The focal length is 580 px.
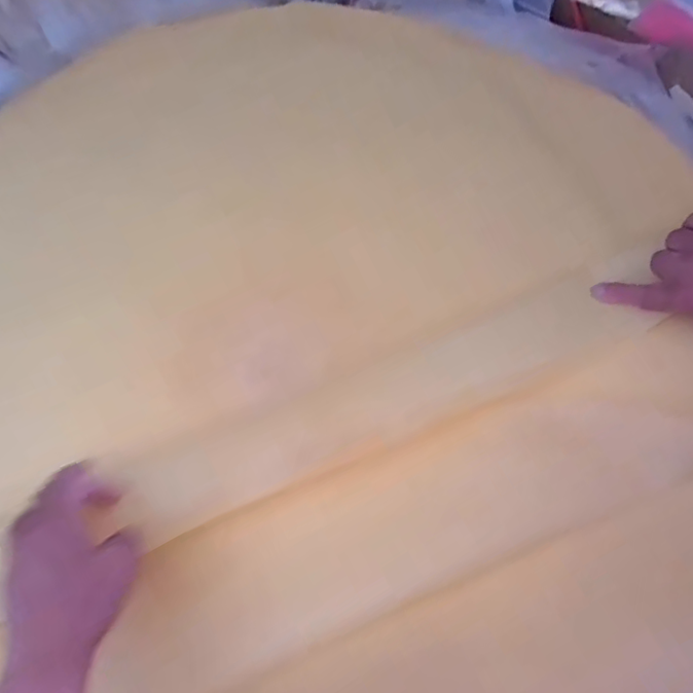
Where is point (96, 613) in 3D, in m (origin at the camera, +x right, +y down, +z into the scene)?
(-0.142, 0.156, 0.355)

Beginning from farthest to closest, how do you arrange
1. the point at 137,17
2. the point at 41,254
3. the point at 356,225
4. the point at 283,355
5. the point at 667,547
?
the point at 137,17 > the point at 41,254 > the point at 356,225 > the point at 283,355 > the point at 667,547

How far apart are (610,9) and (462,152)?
0.189 metres

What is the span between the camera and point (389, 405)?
17.82 inches

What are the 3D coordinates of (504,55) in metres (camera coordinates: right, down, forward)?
(0.173, -0.313, 0.621)

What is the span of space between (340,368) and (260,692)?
23.5cm

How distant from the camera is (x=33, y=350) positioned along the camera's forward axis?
1.883ft

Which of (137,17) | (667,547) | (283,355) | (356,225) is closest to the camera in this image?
(667,547)

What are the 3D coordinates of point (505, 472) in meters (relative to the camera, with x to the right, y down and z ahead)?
(0.119, 0.094, 0.416)

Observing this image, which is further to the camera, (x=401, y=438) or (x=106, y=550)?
(x=401, y=438)

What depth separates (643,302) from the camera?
16.76 inches

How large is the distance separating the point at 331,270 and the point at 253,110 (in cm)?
23.3

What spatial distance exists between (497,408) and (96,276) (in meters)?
0.405

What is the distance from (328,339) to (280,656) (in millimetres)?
237

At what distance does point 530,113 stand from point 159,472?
47.5 centimetres

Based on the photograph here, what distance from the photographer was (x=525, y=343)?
0.449 metres

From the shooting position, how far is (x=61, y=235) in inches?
24.30

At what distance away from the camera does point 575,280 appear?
48.4 cm

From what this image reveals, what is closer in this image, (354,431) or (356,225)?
(354,431)

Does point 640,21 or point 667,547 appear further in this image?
point 640,21

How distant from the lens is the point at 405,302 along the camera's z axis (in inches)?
19.29

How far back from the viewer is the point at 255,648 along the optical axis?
0.402 metres

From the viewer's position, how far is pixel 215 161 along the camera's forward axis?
0.623 metres
